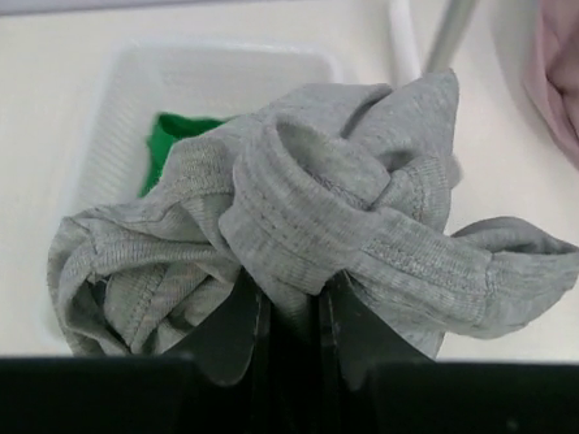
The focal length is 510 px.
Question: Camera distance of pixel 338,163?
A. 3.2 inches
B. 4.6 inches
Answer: B.

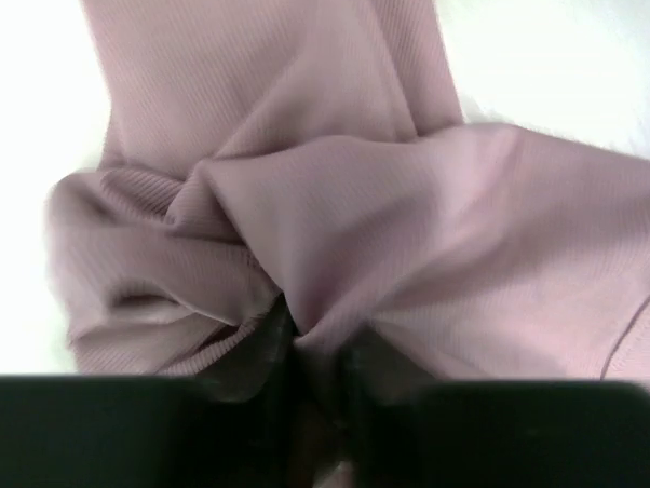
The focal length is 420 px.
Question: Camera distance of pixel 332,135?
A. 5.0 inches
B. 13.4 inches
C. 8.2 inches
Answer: A.

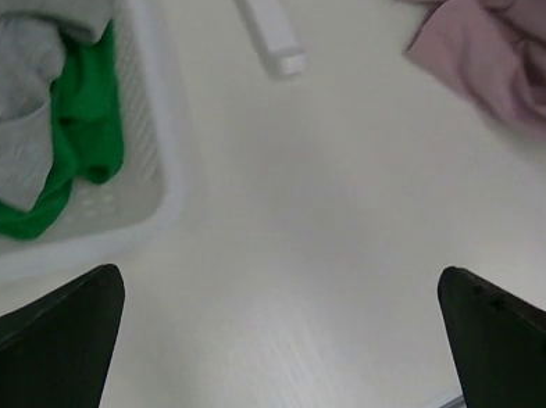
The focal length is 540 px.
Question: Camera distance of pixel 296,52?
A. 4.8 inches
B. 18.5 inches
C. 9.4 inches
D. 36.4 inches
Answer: B.

